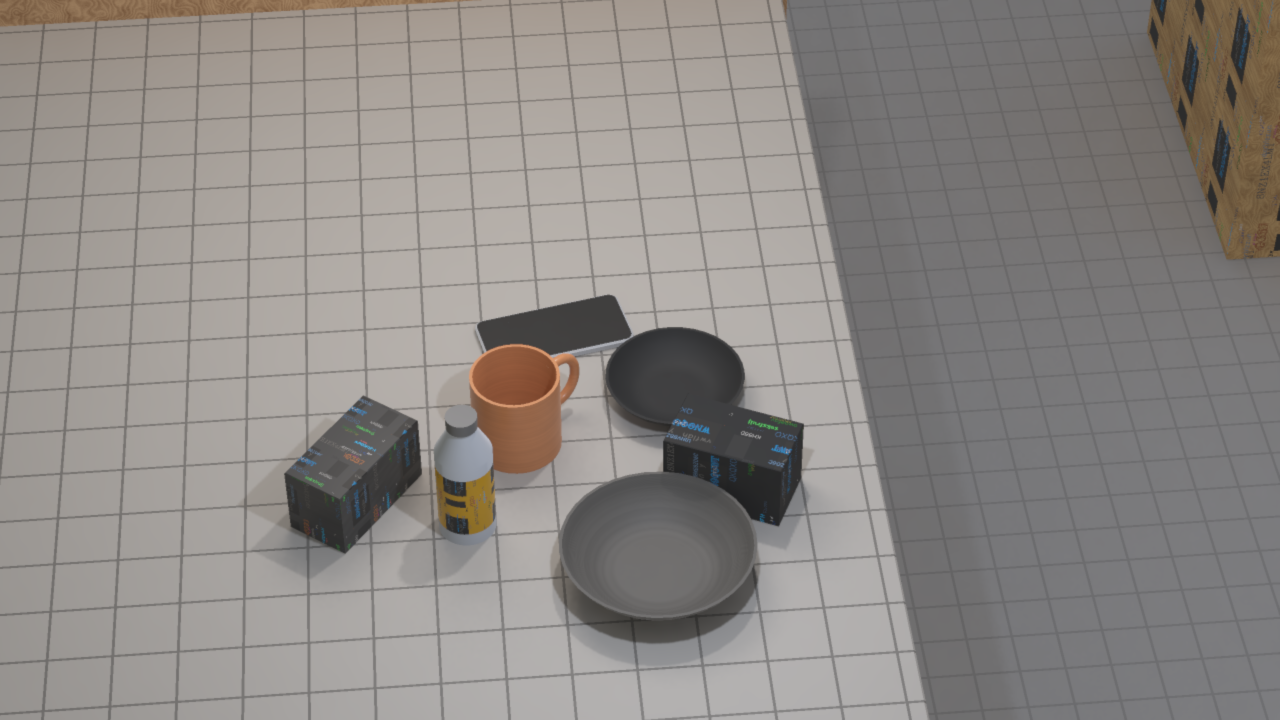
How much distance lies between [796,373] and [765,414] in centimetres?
16.0

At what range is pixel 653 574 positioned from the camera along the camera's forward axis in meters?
2.74

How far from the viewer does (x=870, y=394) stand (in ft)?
13.25

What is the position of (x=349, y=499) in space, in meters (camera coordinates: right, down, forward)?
(-0.271, 0.130, 2.730)

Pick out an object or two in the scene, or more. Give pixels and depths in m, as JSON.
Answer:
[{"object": "phone", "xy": [561, 327], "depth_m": 2.980}]

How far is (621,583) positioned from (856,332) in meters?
1.46

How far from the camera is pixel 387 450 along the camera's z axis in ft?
9.05

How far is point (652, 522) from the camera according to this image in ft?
9.13

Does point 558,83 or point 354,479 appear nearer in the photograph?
point 354,479

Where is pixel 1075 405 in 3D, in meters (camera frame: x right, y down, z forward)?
(0.600, 0.063, 4.023)

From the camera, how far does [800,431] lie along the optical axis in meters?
2.78

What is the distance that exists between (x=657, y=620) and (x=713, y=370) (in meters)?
0.33

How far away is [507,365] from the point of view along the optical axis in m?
2.86

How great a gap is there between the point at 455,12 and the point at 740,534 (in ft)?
2.96

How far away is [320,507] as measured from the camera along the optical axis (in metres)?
2.74

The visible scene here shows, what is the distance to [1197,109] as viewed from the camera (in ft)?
14.25

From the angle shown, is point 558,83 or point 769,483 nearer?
point 769,483

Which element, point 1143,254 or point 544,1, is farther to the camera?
point 1143,254
